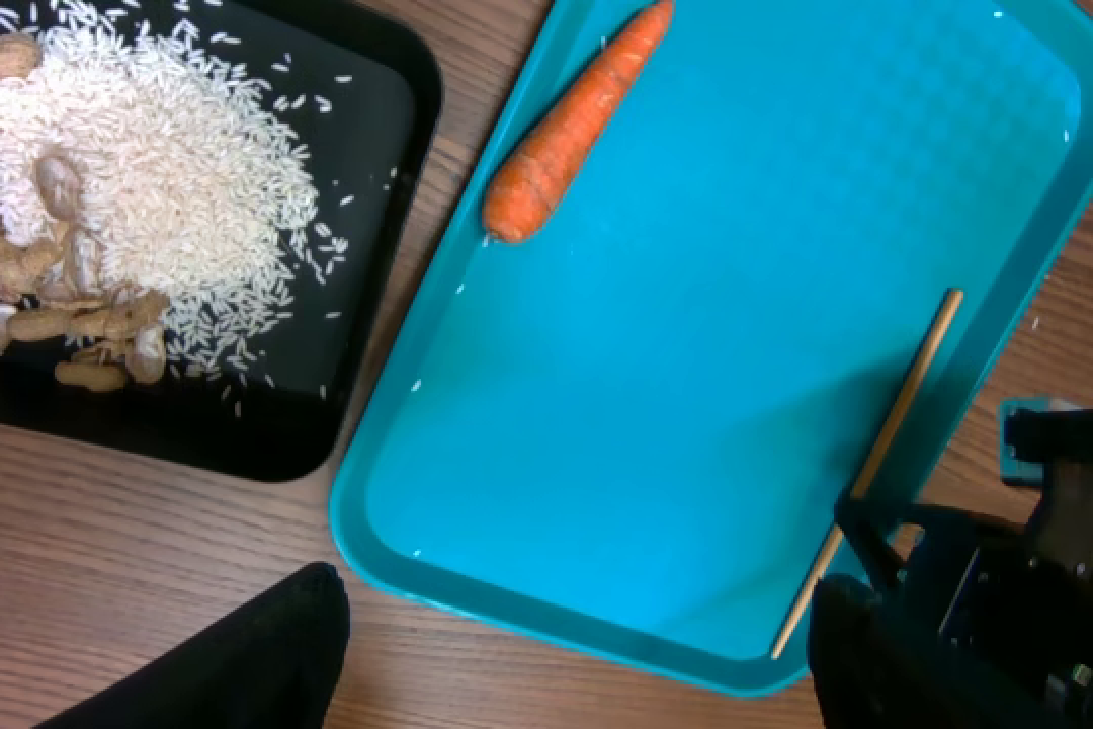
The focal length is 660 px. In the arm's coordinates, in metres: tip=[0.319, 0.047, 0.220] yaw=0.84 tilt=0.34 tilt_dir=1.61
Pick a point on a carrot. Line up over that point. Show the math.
Carrot: pixel (535, 175)
Going straight down, the gripper lands at: (458, 334)
Gap right in the image ≈ 0.031 m
Gap up in the image ≈ 0.072 m
Image right, in the arm's axes = (cos(yaw), sin(yaw)) = (cos(0.84), sin(0.84)) = (0.667, 0.745)
Image up, in the arm's axes = (-sin(yaw), cos(yaw)) = (-0.745, 0.667)
Move = gap right * image right + gap up * image up = 0.031 * (0.667, 0.745) + 0.072 * (-0.745, 0.667) = (-0.033, 0.071) m
Goal = tip + move = (0.319, 0.047) + (-0.033, 0.071) = (0.286, 0.118) m
Length of the move = sqrt((-0.033)^2 + 0.071^2) = 0.078 m
Already lined up (within 0.02 m)? 0.078 >= 0.02, so no
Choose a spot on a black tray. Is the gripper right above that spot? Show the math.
Black tray: pixel (166, 422)
Going straight down, the gripper lands at: (458, 334)
Gap right in the image ≈ -0.126 m
Gap up in the image ≈ -0.033 m
Image right, in the arm's axes = (cos(yaw), sin(yaw)) = (cos(0.84), sin(0.84)) = (0.667, 0.745)
Image up, in the arm's axes = (-sin(yaw), cos(yaw)) = (-0.745, 0.667)
Move = gap right * image right + gap up * image up = -0.126 * (0.667, 0.745) + (-0.033) * (-0.745, 0.667) = (-0.059, -0.116) m
Goal = tip + move = (0.319, 0.047) + (-0.059, -0.116) = (0.260, -0.069) m
Length of the move = sqrt((-0.059)^2 + (-0.116)^2) = 0.130 m
Lined up (within 0.02 m)? 0.130 >= 0.02, so no
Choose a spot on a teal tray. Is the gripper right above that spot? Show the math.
Teal tray: pixel (855, 150)
Going straight down, the gripper lands at: (458, 334)
Gap right in the image ≈ 0.201 m
Gap up in the image ≈ 0.090 m
Image right, in the arm's axes = (cos(yaw), sin(yaw)) = (cos(0.84), sin(0.84)) = (0.667, 0.745)
Image up, in the arm's axes = (-sin(yaw), cos(yaw)) = (-0.745, 0.667)
Move = gap right * image right + gap up * image up = 0.201 * (0.667, 0.745) + 0.090 * (-0.745, 0.667) = (0.067, 0.210) m
Goal = tip + move = (0.319, 0.047) + (0.067, 0.210) = (0.386, 0.257) m
Length of the move = sqrt(0.067^2 + 0.210^2) = 0.220 m
Lined up (within 0.02 m)? 0.220 >= 0.02, so no
